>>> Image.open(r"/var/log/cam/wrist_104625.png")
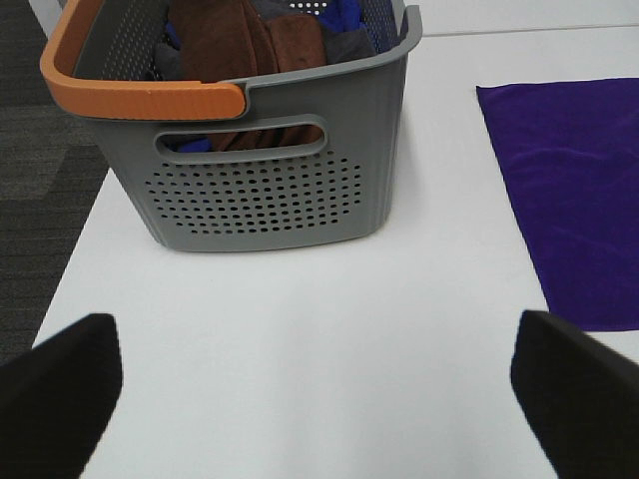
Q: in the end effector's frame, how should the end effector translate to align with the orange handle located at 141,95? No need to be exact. left: 4 inches, then up: 1 inch
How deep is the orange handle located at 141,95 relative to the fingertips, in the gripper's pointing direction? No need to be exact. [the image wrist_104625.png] 9 inches
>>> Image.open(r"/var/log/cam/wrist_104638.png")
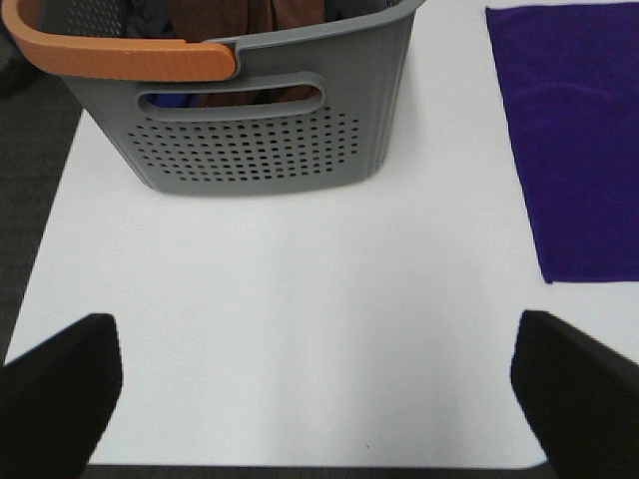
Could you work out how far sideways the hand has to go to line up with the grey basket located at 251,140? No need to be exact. left: 2 inches
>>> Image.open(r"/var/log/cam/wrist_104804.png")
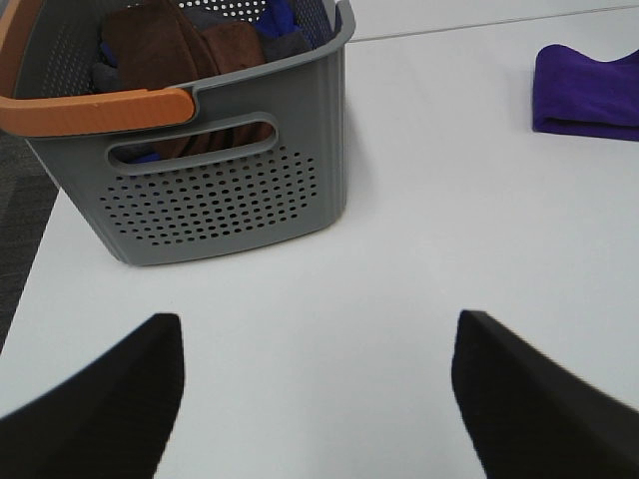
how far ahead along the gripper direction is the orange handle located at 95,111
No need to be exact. 9 inches
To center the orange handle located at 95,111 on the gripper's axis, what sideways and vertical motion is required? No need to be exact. left: 6 inches, then up: 1 inch
